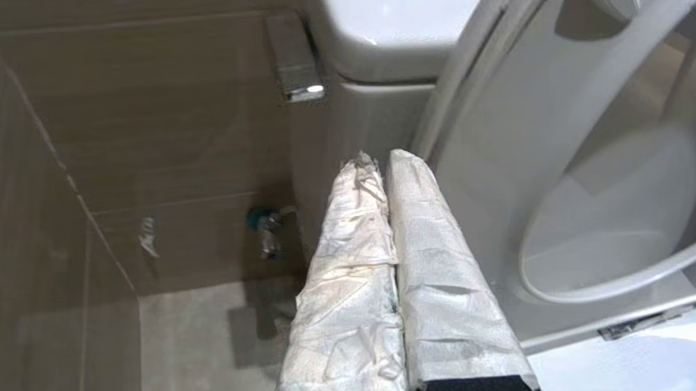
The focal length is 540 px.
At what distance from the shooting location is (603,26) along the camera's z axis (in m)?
0.26

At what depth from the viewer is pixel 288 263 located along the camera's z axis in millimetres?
1081

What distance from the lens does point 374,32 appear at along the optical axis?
271mm

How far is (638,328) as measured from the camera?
0.50 metres

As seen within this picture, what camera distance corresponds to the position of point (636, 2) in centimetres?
24.6

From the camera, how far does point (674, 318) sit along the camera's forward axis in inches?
19.92

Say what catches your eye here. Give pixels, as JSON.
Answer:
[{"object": "chrome flush lever", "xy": [294, 57]}]

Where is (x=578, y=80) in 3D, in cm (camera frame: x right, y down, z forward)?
(11.5, -5.7, 27.3)

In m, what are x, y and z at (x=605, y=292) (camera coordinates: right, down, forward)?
(0.207, 0.078, 0.437)

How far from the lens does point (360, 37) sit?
26.9 cm

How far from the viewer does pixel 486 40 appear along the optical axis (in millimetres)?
265
